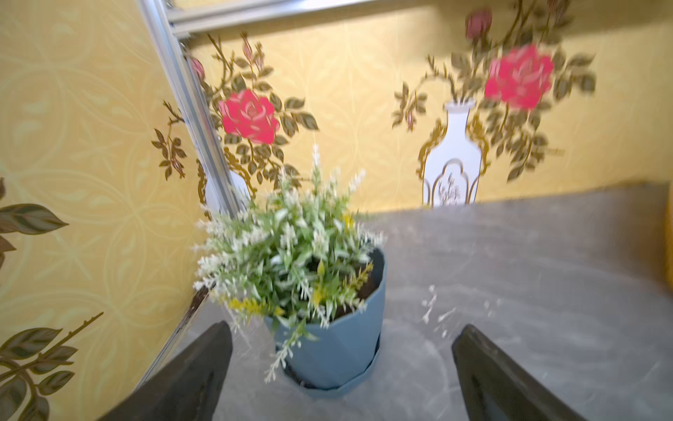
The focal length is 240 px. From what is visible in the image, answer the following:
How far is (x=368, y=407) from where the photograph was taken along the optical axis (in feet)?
0.777

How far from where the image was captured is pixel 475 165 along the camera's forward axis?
0.528 metres

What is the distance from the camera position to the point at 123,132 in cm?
35.2

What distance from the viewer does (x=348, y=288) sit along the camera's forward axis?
7.01 inches

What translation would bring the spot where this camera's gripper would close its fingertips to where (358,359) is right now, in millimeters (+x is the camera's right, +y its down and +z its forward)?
(19, 91, 132)

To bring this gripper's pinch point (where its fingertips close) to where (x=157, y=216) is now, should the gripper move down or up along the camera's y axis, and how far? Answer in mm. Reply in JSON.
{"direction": "up", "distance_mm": 30}

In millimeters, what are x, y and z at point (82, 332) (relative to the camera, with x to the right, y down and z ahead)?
(-307, 145, 281)

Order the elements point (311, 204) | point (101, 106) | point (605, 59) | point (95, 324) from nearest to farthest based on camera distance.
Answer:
1. point (311, 204)
2. point (95, 324)
3. point (101, 106)
4. point (605, 59)

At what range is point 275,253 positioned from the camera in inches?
7.31

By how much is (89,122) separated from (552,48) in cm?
75.3

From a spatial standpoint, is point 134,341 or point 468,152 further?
point 468,152

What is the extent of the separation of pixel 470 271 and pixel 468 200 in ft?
0.810

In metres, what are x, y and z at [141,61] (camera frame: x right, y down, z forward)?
(-0.329, -0.222, 0.392)

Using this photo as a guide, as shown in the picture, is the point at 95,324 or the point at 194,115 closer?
the point at 95,324

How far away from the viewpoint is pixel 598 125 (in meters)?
0.482

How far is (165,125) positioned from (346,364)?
18.64 inches

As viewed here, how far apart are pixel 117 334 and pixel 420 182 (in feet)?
1.918

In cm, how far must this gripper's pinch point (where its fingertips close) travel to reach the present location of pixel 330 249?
9.2

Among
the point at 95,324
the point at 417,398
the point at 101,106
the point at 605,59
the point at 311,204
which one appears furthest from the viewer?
the point at 605,59

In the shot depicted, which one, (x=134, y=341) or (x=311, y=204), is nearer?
(x=311, y=204)

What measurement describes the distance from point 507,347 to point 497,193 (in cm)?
38.1

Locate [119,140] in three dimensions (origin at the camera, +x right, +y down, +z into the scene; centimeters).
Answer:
(-32.3, -8.7, 34.5)

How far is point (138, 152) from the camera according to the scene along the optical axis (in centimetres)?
37.3

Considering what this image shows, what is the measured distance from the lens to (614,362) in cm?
23.7

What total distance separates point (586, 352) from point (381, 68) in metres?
0.483

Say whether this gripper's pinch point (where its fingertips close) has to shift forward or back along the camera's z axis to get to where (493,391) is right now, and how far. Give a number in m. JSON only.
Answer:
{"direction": "back", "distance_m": 0.022}

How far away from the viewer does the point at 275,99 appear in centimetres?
49.2
